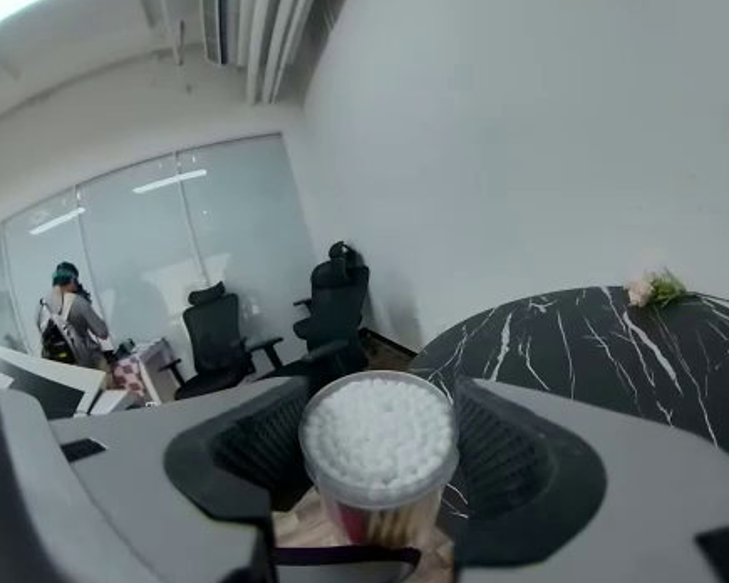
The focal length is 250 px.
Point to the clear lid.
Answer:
(377, 439)

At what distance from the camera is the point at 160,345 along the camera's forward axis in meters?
2.055

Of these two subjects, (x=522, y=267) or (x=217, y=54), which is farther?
(x=217, y=54)

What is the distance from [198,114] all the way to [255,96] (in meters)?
0.651

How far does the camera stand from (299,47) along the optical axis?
196.9 cm

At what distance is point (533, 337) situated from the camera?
57.1 centimetres

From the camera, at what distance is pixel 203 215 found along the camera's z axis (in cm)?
221.7

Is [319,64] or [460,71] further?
[319,64]

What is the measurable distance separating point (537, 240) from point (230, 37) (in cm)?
272.2

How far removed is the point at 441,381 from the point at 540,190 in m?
0.725

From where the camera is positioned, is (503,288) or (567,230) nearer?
(567,230)

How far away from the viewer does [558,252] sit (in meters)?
0.754

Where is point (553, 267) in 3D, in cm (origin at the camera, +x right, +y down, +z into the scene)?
(69.0, -7.2, 79.0)

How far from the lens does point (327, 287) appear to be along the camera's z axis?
1.737 metres

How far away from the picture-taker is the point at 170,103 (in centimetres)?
190.9

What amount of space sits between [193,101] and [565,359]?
350.6cm

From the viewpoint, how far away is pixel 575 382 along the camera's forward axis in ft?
1.260

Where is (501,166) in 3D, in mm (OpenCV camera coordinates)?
(528, -469, 820)
